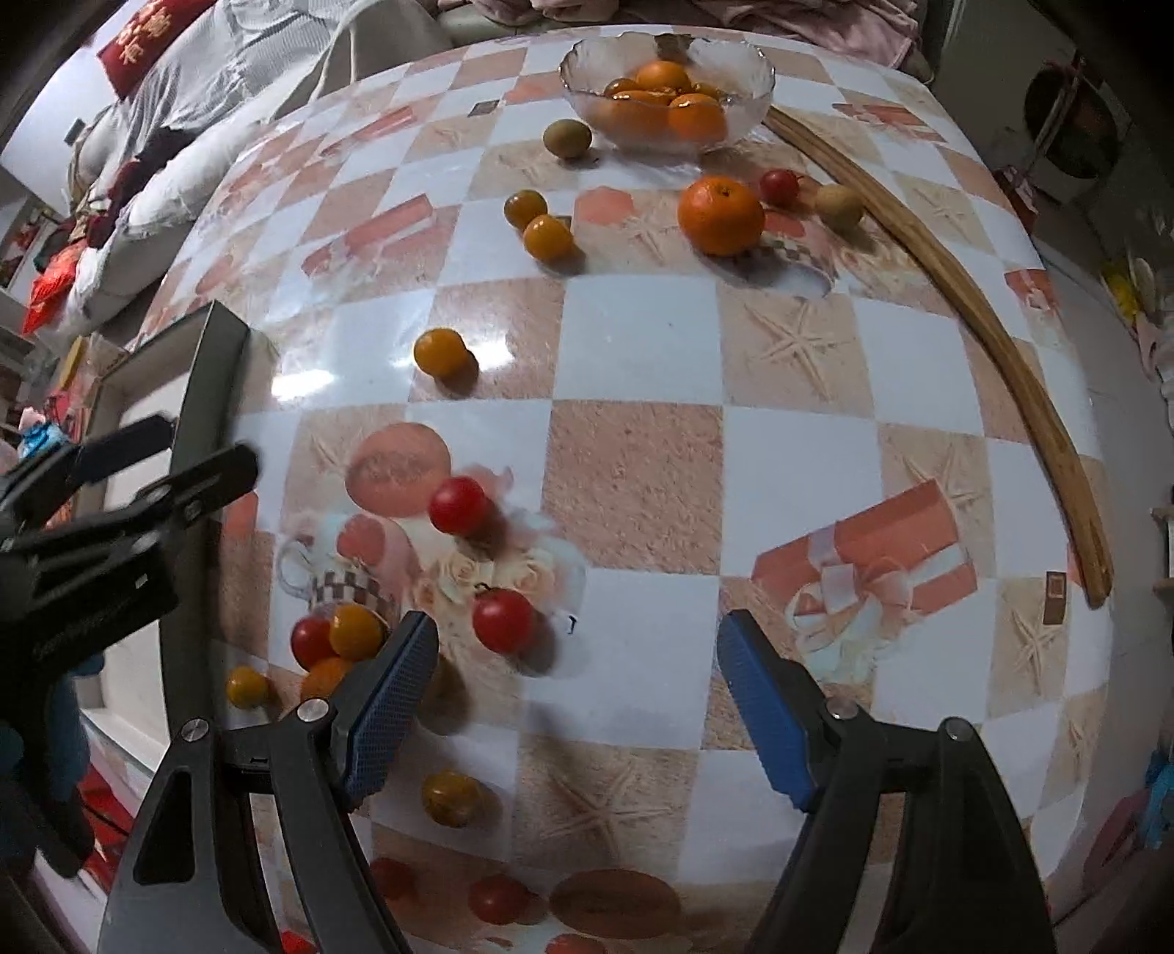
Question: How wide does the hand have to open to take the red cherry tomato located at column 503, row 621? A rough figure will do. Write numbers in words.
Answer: two centimetres

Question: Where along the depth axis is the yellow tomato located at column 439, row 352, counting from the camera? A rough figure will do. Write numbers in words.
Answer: seventeen centimetres

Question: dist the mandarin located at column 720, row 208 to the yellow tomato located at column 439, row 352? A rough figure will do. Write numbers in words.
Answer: thirteen centimetres

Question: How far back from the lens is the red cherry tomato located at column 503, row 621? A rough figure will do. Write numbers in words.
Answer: fourteen centimetres

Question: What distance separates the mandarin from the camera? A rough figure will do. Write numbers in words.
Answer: fifteen centimetres

